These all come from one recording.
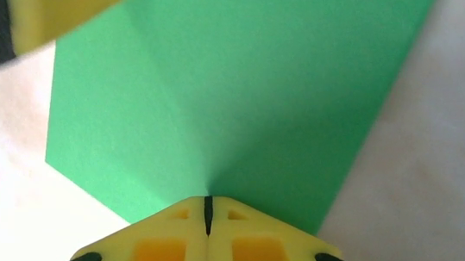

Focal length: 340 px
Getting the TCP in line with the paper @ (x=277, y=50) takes 15 mm to the right and 47 mm up.
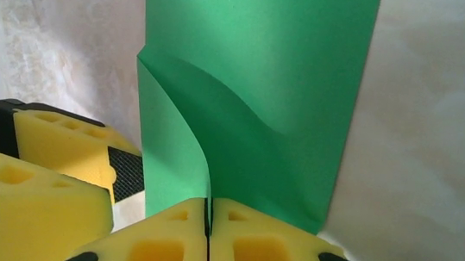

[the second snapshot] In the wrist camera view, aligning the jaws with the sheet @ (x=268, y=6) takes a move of 16 mm to the right and 52 mm up.
